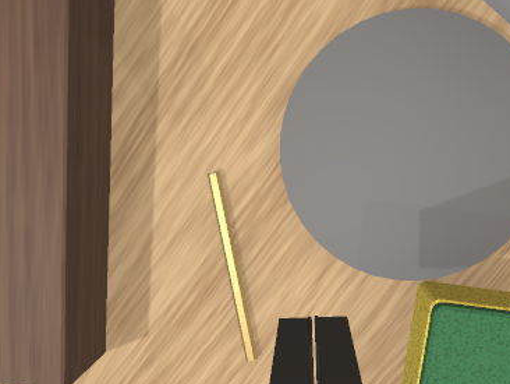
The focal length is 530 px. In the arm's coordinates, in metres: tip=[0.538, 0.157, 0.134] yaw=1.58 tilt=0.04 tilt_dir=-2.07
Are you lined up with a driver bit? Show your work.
Driver bit: at (233, 266)
Going straight down, the gripper lands at: (317, 283)
Offset right in the picture ≈ -0.032 m
Offset up in the picture ≈ 0.009 m
Picture right, in the arm's axes = (cos(yaw), sin(yaw)) = (cos(1.58), sin(1.58)) = (-0.009, 1.000)
Picture up, in the arm's axes = (-sin(yaw), cos(yaw)) = (-1.000, -0.009)
Move = offset right × picture right + offset up × picture up = -0.032 × (-0.009, 1.000) + 0.009 × (-1.000, -0.009) = (-0.009, -0.032) m
New position = tip + move = (0.538, 0.157) + (-0.009, -0.032) = (0.529, 0.125) m
Length of the move = √((-0.009)² + (-0.032)²) = 0.033 m
Lined up (within 0.02 m)? 0.033 ≥ 0.02, so no
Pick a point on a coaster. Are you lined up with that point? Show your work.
Coaster: at (415, 144)
Going straight down, the gripper lands at: (317, 283)
Offset right in the picture ≈ 0.036 m
Offset up in the picture ≈ 0.051 m
Picture right, in the arm's axes = (cos(yaw), sin(yaw)) = (cos(1.58), sin(1.58)) = (-0.009, 1.000)
Picture up, in the arm's axes = (-sin(yaw), cos(yaw)) = (-1.000, -0.009)
Move = offset right × picture right + offset up × picture up = 0.036 × (-0.009, 1.000) + 0.051 × (-1.000, -0.009) = (-0.051, 0.036) m
New position = tip + move = (0.538, 0.157) + (-0.051, 0.036) = (0.487, 0.193) m
Length of the move = √((-0.051)² + 0.036²) = 0.062 m
Lined up (within 0.02 m)? 0.062 ≥ 0.02, so no
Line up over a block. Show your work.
Block: at (13, 157)
Going straight down, the gripper lands at: (317, 283)
Offset right in the picture ≈ -0.093 m
Offset up in the picture ≈ 0.053 m
Picture right, in the arm's axes = (cos(yaw), sin(yaw)) = (cos(1.58), sin(1.58)) = (-0.009, 1.000)
Picture up, in the arm's axes = (-sin(yaw), cos(yaw)) = (-1.000, -0.009)
Move = offset right × picture right + offset up × picture up = -0.093 × (-0.009, 1.000) + 0.053 × (-1.000, -0.009) = (-0.052, -0.093) m
New position = tip + move = (0.538, 0.157) + (-0.052, -0.093) = (0.486, 0.064) m
Length of the move = √((-0.052)² + (-0.093)²) = 0.107 m
Lined up before moving (within 0.02 m)? 0.107 ≥ 0.02, so no
